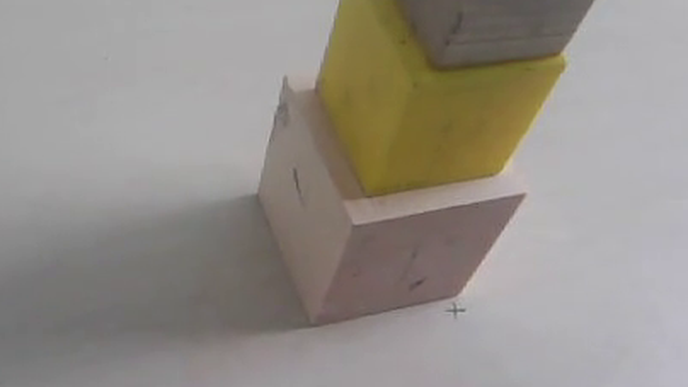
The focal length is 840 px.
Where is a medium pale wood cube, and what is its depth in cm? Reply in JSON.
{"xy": [365, 254], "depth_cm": 33.6}
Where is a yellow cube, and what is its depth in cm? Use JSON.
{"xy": [418, 123], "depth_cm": 29.4}
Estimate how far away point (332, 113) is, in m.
0.34
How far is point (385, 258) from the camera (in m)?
0.34
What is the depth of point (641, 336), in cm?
40.7
